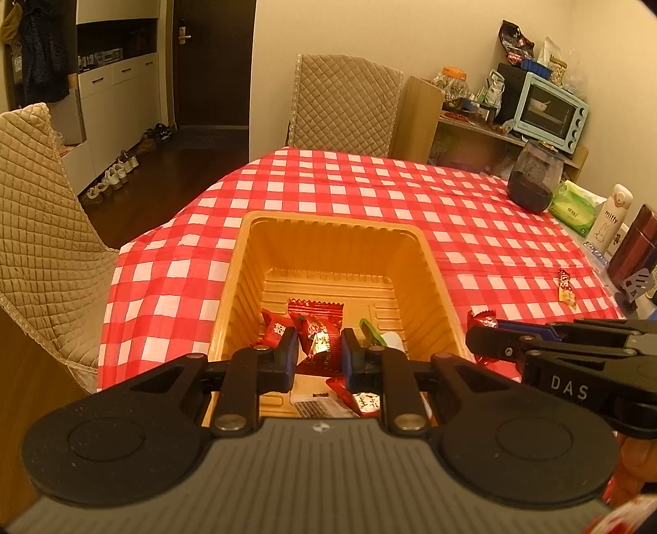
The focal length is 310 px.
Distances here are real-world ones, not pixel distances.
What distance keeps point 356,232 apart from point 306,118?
3.115 feet

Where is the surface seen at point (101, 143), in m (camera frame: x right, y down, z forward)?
(-1.618, -0.856, 1.723)

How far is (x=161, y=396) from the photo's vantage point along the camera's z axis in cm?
6.5

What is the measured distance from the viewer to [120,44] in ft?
5.47

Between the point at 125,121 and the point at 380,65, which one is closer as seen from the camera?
the point at 380,65

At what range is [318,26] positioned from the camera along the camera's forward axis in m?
1.07

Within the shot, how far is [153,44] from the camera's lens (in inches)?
80.66

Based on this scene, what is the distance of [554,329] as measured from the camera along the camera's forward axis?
0.15 meters

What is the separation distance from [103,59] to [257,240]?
2.54m

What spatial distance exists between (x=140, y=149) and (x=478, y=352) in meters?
2.82

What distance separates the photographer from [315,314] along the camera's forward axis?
6.43 inches

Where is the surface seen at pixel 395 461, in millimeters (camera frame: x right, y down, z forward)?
(14, 38, 48)

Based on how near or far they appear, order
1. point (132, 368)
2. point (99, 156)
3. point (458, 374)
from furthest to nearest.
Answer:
1. point (99, 156)
2. point (132, 368)
3. point (458, 374)

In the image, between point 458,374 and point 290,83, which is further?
point 290,83

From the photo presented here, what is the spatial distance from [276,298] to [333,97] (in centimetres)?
102.5

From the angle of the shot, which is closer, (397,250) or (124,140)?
(397,250)

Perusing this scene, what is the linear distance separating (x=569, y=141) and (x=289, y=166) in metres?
1.44

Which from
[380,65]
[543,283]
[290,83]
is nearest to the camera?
[543,283]

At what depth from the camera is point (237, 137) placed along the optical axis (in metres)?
2.68

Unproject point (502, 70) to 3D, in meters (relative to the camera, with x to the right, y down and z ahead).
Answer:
(0.880, -0.910, 1.072)

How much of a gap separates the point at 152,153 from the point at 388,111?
216.6cm

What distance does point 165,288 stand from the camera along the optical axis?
32.5 cm

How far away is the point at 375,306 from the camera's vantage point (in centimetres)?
34.8
